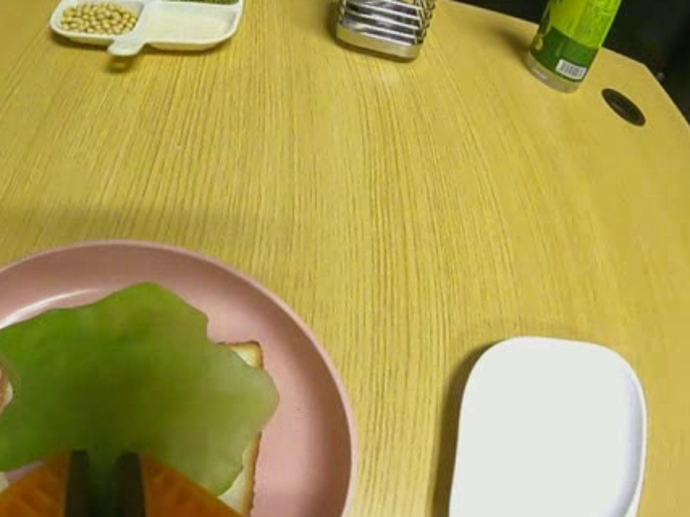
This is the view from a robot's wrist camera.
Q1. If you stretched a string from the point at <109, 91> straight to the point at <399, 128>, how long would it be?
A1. 20.6 cm

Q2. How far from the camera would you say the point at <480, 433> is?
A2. 23.9 cm

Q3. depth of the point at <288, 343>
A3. 22.2 cm

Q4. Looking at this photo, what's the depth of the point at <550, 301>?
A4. 30.6 cm

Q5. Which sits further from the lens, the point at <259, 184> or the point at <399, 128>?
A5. The point at <399, 128>

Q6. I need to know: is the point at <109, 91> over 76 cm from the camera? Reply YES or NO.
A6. NO

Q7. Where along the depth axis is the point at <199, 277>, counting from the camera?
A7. 22.5 cm

